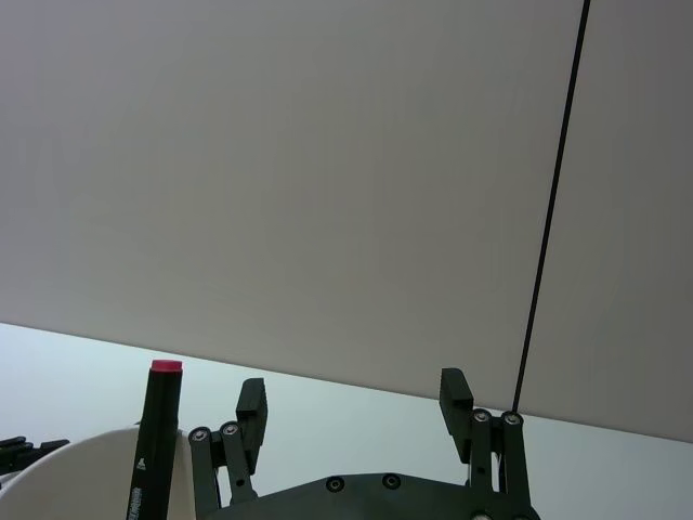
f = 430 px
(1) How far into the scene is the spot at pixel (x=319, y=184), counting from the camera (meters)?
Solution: 0.378 meters
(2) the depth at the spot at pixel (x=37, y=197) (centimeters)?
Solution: 47.6 centimeters
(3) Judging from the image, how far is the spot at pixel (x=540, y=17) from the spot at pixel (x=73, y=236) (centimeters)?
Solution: 50.3 centimeters
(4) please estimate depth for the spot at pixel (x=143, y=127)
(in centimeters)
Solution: 40.8 centimeters
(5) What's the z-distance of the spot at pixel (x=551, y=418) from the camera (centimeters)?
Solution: 39.6 centimeters
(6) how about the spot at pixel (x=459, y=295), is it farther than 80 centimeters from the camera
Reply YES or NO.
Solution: NO
